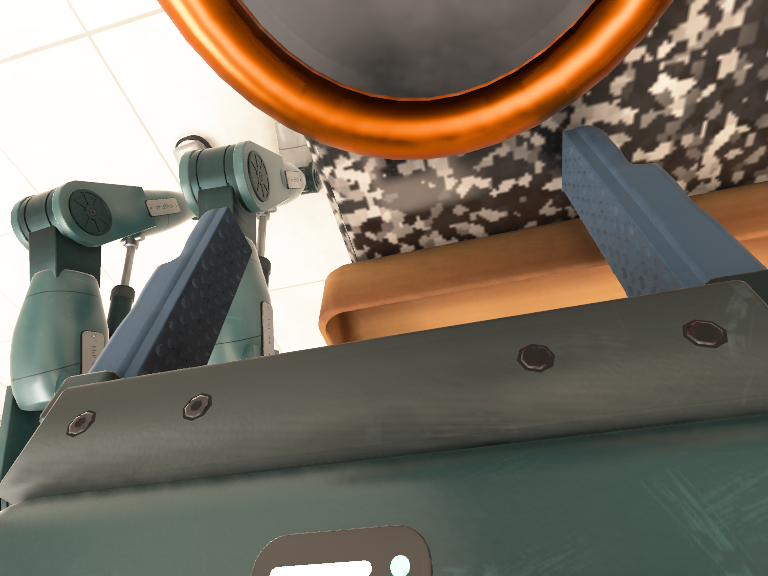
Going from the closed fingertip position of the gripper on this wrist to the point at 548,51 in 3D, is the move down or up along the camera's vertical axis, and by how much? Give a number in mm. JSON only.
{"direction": "up", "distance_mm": 26}

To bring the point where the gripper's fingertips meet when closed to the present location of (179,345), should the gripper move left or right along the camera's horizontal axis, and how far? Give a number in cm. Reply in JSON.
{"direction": "left", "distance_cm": 5.5}

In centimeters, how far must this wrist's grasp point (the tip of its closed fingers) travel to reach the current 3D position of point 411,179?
0.9

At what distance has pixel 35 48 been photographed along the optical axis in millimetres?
948

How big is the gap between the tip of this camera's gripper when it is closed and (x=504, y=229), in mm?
45

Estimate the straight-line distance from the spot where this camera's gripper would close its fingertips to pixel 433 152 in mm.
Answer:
33

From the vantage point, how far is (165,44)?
0.941 m

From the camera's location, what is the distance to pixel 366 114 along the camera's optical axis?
0.370ft

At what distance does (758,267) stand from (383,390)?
70mm

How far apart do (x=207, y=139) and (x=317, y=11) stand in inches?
43.83

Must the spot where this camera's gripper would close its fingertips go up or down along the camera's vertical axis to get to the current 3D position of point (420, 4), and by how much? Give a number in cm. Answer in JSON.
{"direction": "up", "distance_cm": 2.7}

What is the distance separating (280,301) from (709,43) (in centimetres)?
137.6

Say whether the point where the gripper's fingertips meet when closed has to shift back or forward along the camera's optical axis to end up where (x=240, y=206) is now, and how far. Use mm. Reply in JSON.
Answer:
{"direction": "forward", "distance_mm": 470}

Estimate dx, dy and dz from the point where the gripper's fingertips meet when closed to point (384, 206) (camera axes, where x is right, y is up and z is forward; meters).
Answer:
(-0.002, -0.002, 0.008)

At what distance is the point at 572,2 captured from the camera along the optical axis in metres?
0.090

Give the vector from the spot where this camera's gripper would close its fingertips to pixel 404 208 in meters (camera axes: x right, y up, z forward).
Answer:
(0.005, -0.002, 0.008)

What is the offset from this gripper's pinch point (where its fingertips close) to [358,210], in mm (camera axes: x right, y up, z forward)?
(-12, -3, 9)

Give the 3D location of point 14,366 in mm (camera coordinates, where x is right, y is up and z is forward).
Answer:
(-492, -105, 588)

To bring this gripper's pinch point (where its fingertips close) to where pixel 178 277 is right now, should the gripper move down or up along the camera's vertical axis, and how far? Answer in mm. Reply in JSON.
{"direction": "down", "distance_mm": 28}

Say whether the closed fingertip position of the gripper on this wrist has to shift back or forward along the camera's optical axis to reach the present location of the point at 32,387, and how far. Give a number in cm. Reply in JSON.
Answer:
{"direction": "forward", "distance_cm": 42.8}
